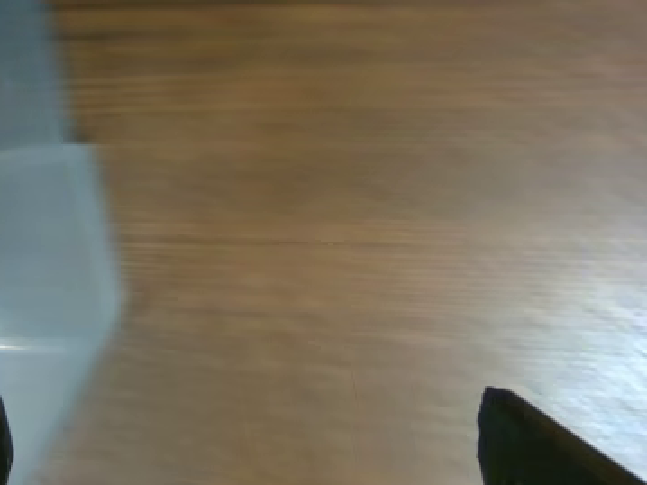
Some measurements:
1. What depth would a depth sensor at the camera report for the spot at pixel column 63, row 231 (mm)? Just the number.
199
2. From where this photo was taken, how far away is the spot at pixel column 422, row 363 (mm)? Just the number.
206
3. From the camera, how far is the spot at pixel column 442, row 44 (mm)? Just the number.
170
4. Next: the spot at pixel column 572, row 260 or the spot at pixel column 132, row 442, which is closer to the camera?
spot at pixel column 572, row 260
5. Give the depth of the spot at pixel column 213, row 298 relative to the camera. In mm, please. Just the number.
203
